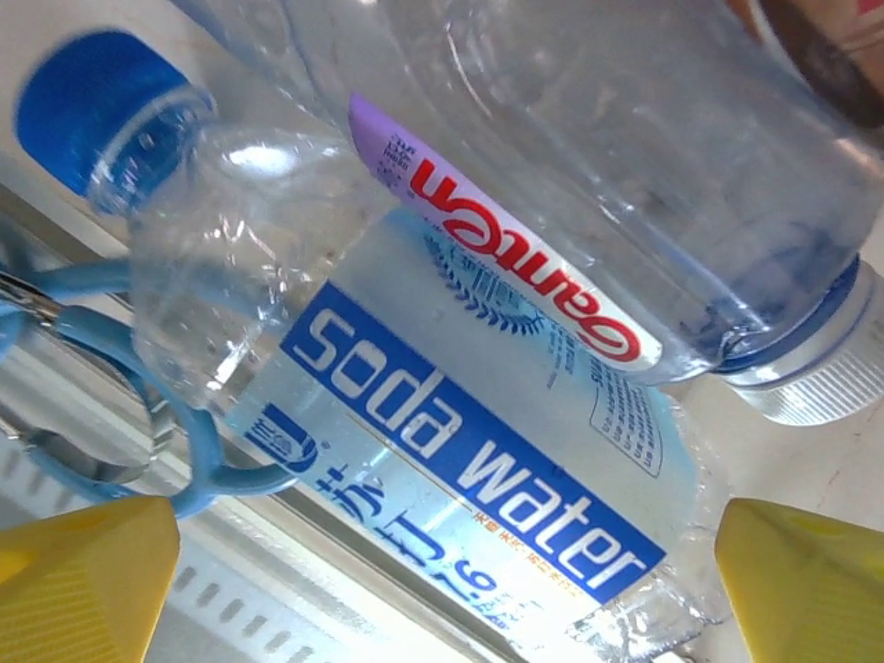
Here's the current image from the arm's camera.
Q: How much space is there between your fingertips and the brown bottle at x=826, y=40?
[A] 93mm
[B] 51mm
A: A
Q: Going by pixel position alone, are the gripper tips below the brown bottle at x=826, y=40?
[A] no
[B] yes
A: B
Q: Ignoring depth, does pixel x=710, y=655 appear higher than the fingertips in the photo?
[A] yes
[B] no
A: B
